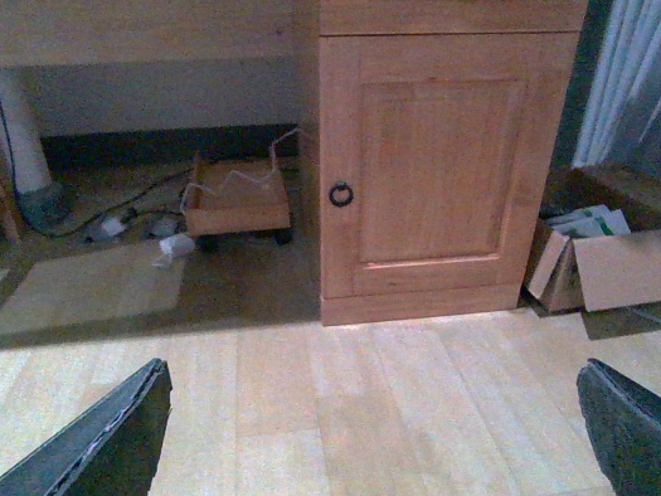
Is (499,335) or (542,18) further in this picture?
(499,335)

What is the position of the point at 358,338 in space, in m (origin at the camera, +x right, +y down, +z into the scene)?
(0.054, 0.175, 0.966)

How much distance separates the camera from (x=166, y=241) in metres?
1.243

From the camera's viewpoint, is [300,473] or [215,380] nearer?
[300,473]

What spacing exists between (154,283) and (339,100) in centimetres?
62.4

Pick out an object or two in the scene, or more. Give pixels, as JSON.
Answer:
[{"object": "open brown cardboard box", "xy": [631, 267]}]

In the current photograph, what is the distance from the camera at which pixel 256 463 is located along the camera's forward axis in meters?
0.722

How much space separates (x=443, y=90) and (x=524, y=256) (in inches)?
14.49

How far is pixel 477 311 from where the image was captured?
40.24 inches

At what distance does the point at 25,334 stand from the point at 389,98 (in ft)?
2.742

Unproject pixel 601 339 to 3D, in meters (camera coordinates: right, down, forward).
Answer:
(0.518, 0.175, 0.949)

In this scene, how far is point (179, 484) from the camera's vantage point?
2.274 feet

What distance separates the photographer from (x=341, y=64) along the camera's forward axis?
2.555 feet

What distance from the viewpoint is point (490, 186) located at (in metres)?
0.904

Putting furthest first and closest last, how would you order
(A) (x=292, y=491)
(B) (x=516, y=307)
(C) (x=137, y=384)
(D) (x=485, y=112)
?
(B) (x=516, y=307) → (D) (x=485, y=112) → (A) (x=292, y=491) → (C) (x=137, y=384)

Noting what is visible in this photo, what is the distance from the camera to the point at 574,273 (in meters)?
0.949

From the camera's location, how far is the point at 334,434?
768 mm

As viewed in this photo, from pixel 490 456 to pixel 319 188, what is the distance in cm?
51.2
